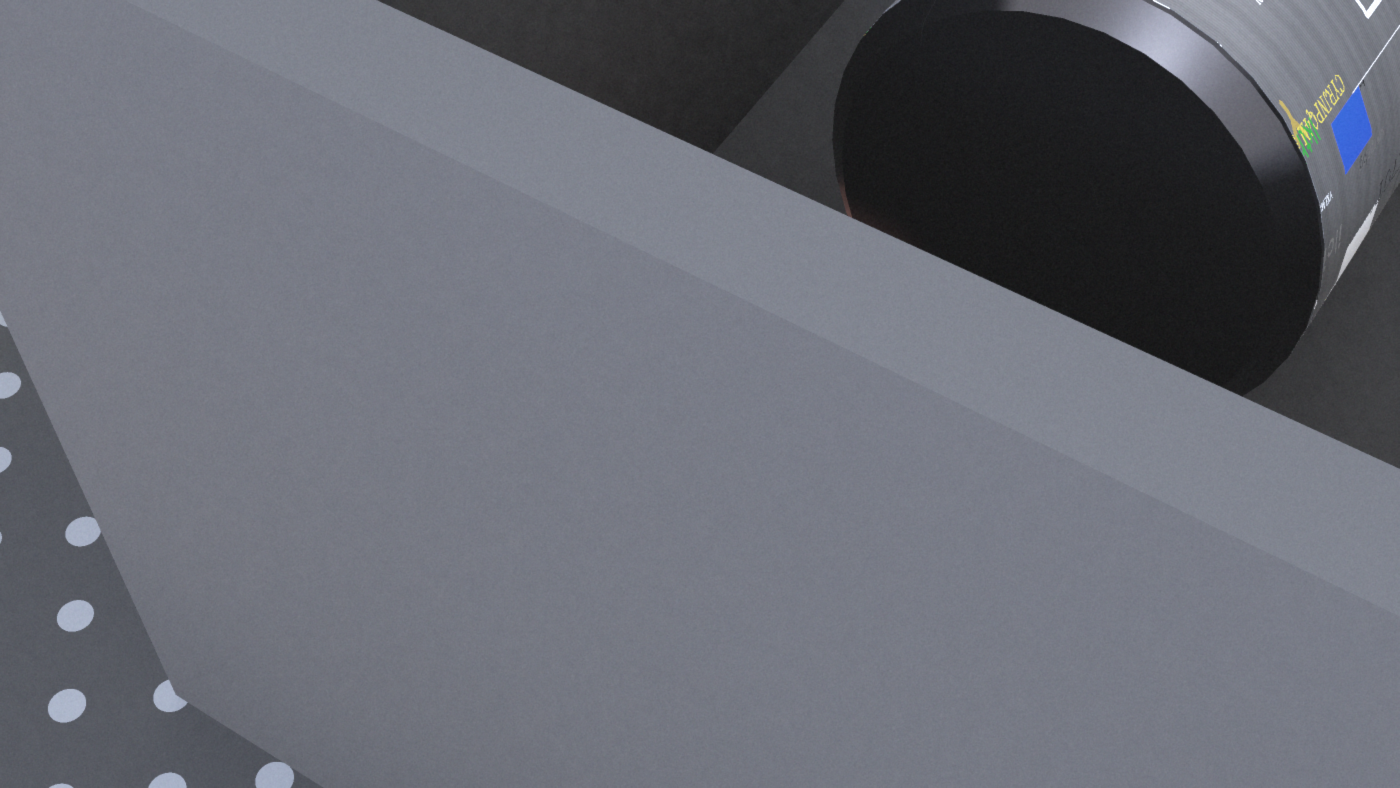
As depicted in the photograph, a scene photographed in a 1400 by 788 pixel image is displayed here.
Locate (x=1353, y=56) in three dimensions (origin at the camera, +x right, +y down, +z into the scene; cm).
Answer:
(8.7, -4.5, 24.9)

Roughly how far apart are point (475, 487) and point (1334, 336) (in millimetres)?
218

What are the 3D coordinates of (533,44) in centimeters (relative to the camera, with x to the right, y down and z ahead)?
(-2.6, -5.5, 29.4)

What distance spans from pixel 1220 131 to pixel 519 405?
109mm

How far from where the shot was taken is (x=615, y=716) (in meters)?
0.21

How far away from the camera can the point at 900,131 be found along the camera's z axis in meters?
0.27

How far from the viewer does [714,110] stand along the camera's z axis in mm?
372

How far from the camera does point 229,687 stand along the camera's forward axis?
290 mm

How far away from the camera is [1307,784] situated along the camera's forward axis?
0.15 m

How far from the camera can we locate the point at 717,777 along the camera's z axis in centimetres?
20.9

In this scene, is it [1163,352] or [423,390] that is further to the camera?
[1163,352]

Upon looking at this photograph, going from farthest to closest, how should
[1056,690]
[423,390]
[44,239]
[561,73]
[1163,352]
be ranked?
[561,73], [1163,352], [44,239], [423,390], [1056,690]

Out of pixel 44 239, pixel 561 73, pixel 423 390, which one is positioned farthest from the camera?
pixel 561 73

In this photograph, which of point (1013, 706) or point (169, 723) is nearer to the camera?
point (1013, 706)

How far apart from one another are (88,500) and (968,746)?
0.473 ft

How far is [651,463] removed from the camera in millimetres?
167

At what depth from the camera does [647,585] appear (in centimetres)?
18.5

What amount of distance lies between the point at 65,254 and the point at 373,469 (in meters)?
0.04

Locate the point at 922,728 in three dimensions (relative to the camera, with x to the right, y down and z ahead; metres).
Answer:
(0.021, 0.031, 0.175)

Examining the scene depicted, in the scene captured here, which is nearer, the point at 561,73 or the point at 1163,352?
the point at 1163,352

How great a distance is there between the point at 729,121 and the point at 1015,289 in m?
0.12

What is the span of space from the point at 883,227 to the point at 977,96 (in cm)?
3.1

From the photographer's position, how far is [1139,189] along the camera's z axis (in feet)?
0.81
